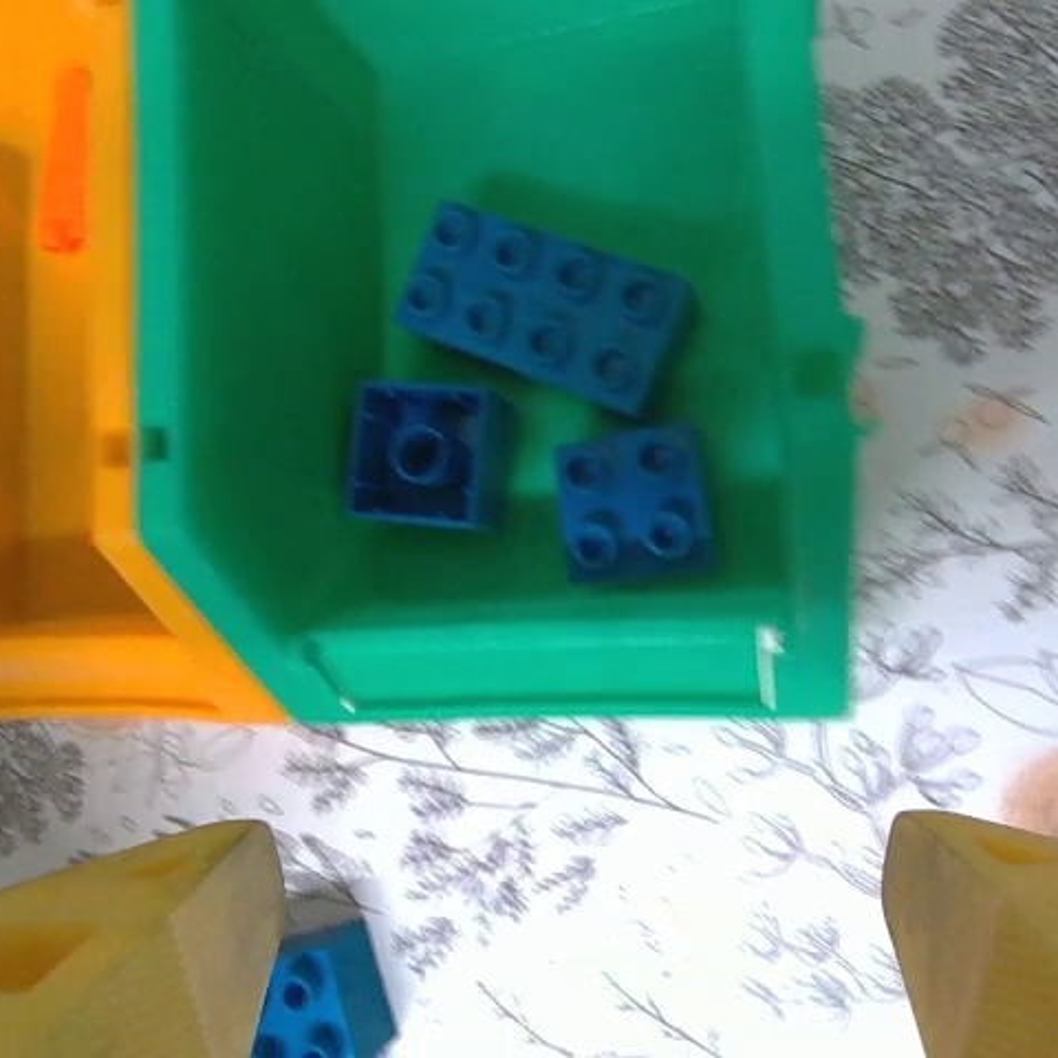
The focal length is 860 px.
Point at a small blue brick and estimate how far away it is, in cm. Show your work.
Pixel: (589, 320)
Edges: (520, 372), (570, 242)
Size in pixels = √((570 - 520)² + (372 - 242)²) = 139 px
Physical size ≈ 3.0 cm
Distance from the camera = focal length × physical size / size in pixels = 860 × 3.0 / 139 = 18.6 cm
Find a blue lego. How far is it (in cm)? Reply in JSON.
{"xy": [325, 1008], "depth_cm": 20.2}
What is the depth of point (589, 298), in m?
0.189
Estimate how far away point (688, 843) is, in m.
0.200
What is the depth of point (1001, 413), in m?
0.186
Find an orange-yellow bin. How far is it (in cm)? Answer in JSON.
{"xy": [16, 596], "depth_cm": 24.9}
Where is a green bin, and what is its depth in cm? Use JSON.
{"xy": [646, 131], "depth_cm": 20.9}
